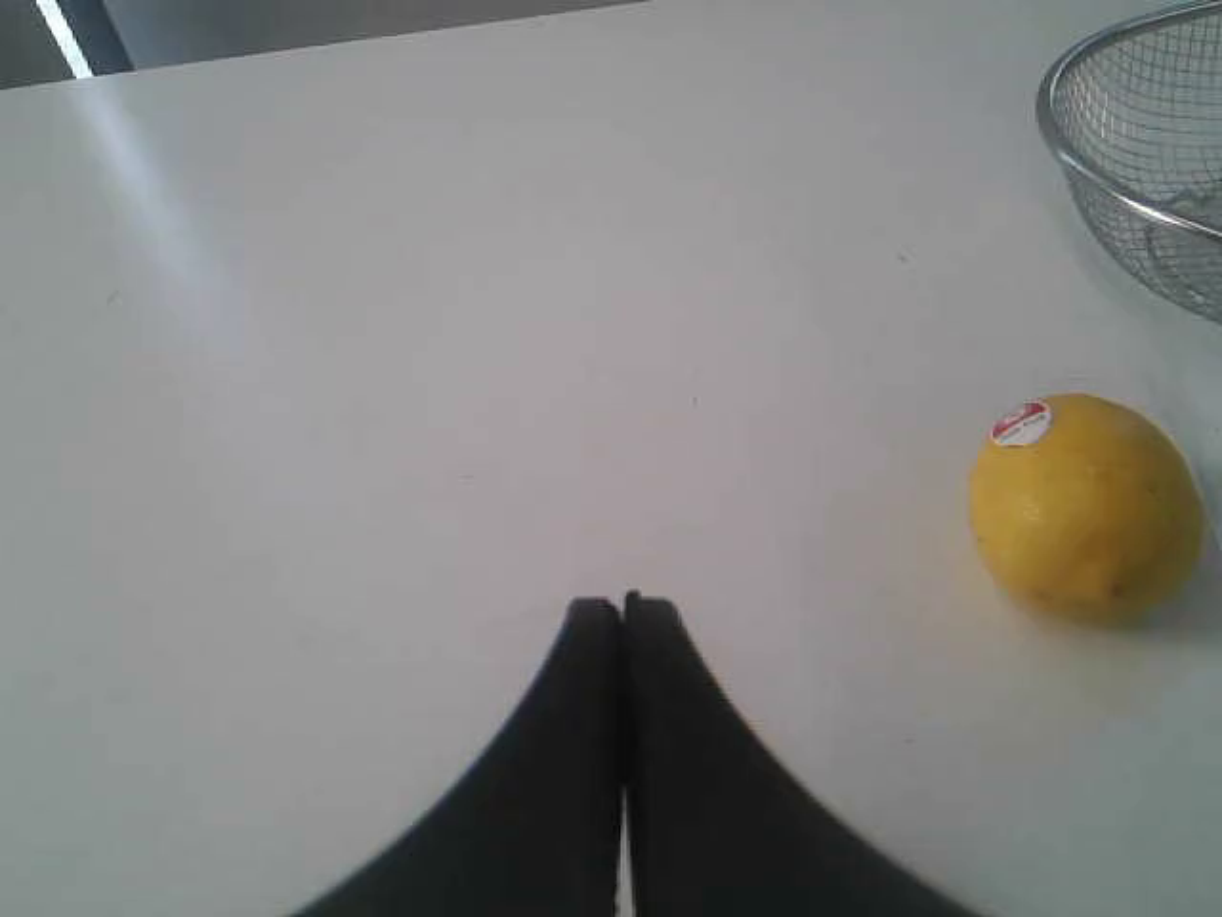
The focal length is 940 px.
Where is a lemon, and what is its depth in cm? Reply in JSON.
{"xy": [1089, 520], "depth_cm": 24.1}
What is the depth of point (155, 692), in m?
0.283
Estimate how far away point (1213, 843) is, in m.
0.220
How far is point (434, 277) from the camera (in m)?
0.442
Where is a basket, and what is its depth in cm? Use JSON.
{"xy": [1131, 100], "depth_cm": 41.1}
